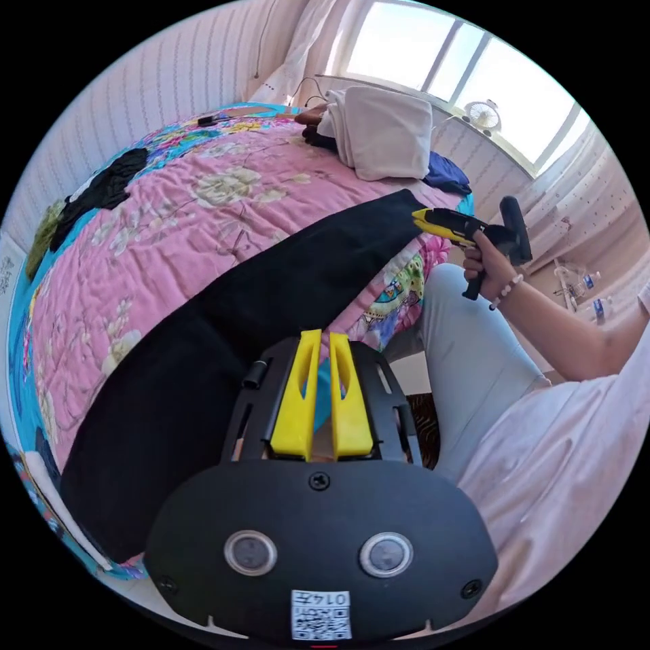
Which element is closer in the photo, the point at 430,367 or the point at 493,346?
the point at 493,346

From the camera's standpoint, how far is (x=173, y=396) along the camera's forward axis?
23.0 cm

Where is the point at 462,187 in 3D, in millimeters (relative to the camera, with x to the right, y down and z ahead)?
(688, -698, 665)

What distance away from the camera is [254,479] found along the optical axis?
4.4 cm

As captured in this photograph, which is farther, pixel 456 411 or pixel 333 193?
pixel 333 193

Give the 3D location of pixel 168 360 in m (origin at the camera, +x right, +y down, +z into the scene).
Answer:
(-0.252, 0.056, 0.246)

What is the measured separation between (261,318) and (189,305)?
14.2 centimetres

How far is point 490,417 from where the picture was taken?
254mm

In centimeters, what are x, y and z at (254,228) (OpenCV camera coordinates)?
(-16.1, -22.0, 39.0)

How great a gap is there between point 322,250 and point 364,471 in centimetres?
38.4

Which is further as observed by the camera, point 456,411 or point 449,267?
point 449,267

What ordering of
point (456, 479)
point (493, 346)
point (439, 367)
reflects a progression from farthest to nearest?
point (439, 367), point (493, 346), point (456, 479)

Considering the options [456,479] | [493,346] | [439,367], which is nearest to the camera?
[456,479]

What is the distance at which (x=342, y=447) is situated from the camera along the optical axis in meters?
0.060

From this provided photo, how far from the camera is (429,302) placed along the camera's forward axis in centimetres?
48.3

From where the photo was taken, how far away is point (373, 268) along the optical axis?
397mm

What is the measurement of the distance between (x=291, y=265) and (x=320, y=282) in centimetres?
6.6

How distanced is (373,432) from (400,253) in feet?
1.557

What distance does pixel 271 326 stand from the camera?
30.7 centimetres

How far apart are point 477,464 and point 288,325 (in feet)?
1.414

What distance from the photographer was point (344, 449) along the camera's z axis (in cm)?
5.9

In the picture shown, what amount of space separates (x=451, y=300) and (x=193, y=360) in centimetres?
56.9

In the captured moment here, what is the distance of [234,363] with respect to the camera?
0.272 metres
